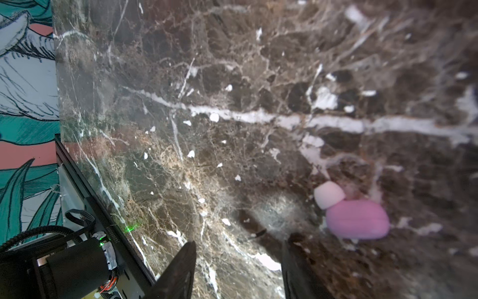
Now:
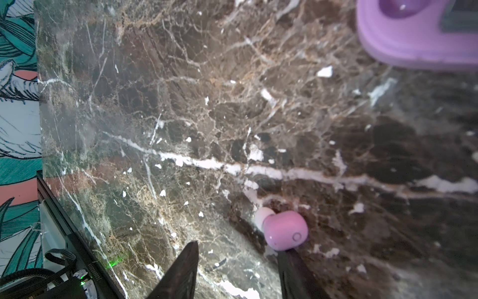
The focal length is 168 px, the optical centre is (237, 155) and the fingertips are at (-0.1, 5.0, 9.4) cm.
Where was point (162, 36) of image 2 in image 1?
out of view
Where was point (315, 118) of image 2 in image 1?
[437, 40]
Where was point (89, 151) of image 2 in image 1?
[108, 110]
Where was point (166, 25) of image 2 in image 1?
out of view
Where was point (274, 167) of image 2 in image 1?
[353, 117]
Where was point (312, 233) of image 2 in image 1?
[400, 203]
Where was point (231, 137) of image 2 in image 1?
[290, 80]
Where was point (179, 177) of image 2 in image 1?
[213, 135]
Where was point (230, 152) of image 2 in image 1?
[286, 100]
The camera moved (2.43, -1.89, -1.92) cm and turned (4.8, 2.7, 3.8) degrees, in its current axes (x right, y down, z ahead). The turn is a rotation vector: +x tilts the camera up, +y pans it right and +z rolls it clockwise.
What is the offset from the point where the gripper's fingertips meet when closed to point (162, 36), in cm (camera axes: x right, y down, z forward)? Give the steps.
Same point in image 1: out of view, so can't triangulate
Estimated depth ≈ 13.0 cm
Right of the camera ≈ -5.8 cm
Down from the camera ≈ -8.7 cm
From the fingertips = (right, down, depth) - fingertips = (-5.8, -8.7, 13.0) - (-0.1, 5.0, 9.4) = (-5.7, -13.7, 3.6) cm
Would the fingertips close on that exact spot? no
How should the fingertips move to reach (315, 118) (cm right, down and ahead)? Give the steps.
Same point in image 1: (437, 40)
Lens distortion: small
Corrected for the turn = (437, 40) rotated by (-4.8, -2.7, -3.8) degrees = (403, 53)
Disparity in x = 403 - 315 = 88 px
Pixels from centre = 403 - 237 = 166 px
Depth = (focal length × move right - pixels from centre × move ahead) / disparity = (168 × 2.43 - 166 × (-1.92)) / 88 = (408.24 - (-318.72)) / 88 = 726.96 / 88 = 8.3 cm
Right of the camera = (x - centre x) × depth / focal length = (315 - 237) × 8.3 / 168 = 3.9 cm
Down from the camera = (y - centre y) × depth / focal length = (118 - 155) × 8.3 / 168 = -1.8 cm
From the fingertips = (right, down, depth) - fingertips = (3.9, -1.8, 8.3) - (-0.1, 5.0, 9.4) = (4.0, -6.8, -1.1) cm
Would the fingertips close on that exact spot? no
